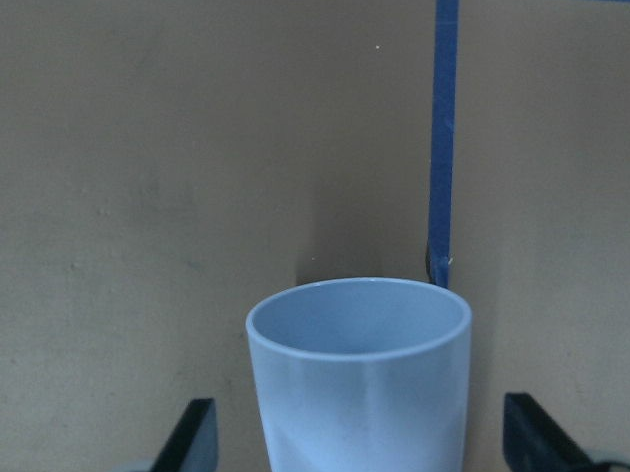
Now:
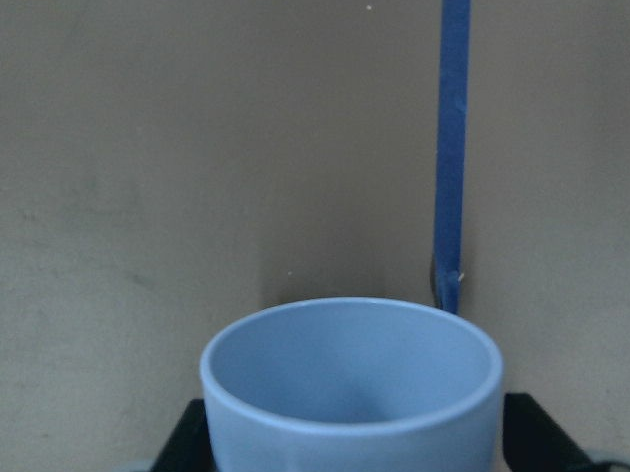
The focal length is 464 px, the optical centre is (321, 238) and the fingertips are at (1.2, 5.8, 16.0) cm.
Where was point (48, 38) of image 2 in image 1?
[122, 69]
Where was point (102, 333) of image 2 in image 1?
[160, 308]
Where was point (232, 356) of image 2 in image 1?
[268, 319]
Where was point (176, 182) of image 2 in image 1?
[223, 185]
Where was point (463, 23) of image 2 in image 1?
[451, 59]
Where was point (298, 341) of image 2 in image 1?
[320, 313]
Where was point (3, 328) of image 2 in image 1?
[79, 305]
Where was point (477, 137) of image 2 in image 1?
[462, 150]
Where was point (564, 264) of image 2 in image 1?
[533, 251]
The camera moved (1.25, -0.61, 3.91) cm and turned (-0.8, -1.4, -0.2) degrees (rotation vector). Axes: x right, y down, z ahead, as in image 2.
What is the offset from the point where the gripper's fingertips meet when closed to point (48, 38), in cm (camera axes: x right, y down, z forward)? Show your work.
In image 1: (122, 69)
Lens distortion: small
With the camera's turn undone = (122, 69) rotated by (0.8, 1.4, 0.2) degrees = (135, 63)
Shift in x = 135 - 48 = 87 px
Pixels from centre = 135 - 321 = -186 px
Depth = (focal length · move right - pixels from centre · move ahead) / shift = (464 · 1.25 - (-186) · 3.91) / 87 = (580 - (-727.26)) / 87 = 1307.26 / 87 = 15.0 cm
Right of the camera = (x - centre x) · depth / focal length = (48 - 321) · 15.0 / 464 = -8.8 cm
Down from the camera = (y - centre y) · depth / focal length = (38 - 238) · 15.0 / 464 = -6.5 cm
Offset = (right, down, depth) - fingertips = (-8.8, -6.5, 15.0) - (1.2, 5.8, 16.0) = (-10.0, -12.3, -1.0) cm
Between the fingers? no
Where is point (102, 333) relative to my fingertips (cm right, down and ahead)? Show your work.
In image 1: (160, 308)
Lens distortion: small
With the camera's turn undone = (160, 308) rotated by (0.8, 1.4, 0.2) degrees = (173, 300)
Shift in x = 173 - 102 = 71 px
Pixels from centre = 173 - 321 = -148 px
Depth = (focal length · move right - pixels from centre · move ahead) / shift = (464 · 1.25 - (-148) · 3.91) / 71 = (580 - (-578.68)) / 71 = 1158.68 / 71 = 16.3 cm
Right of the camera = (x - centre x) · depth / focal length = (102 - 321) · 16.3 / 464 = -7.7 cm
Down from the camera = (y - centre y) · depth / focal length = (333 - 238) · 16.3 / 464 = 3.3 cm
Offset = (right, down, depth) - fingertips = (-7.7, 3.3, 16.3) - (1.2, 5.8, 16.0) = (-8.9, -2.5, 0.3) cm
Between the fingers? no
